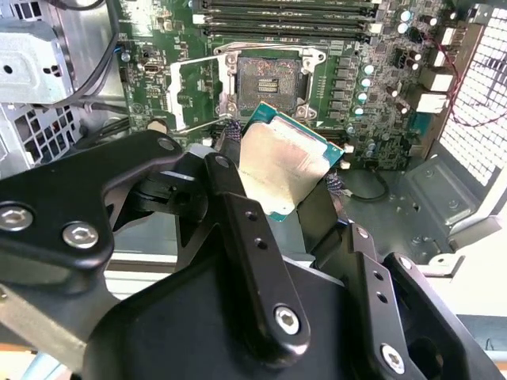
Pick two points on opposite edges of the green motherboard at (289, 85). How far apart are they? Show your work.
Actual span ≈ 28.2 cm
Edge pixels: (123, 85), (415, 85)
Span in pixels = 415 - 123 = 292 px
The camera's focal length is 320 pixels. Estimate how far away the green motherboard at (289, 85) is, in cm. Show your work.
Depth = focal length × actual span / span in pixels = 320 × 28.2 / 292 = 30.9 cm
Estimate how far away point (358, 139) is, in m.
0.334
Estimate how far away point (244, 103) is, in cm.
31.2
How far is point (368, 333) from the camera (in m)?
0.071
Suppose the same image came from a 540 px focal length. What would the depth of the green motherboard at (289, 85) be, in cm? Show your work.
Depth = focal length × actual span / span in pixels = 540 × 28.2 / 292 = 52.2 cm
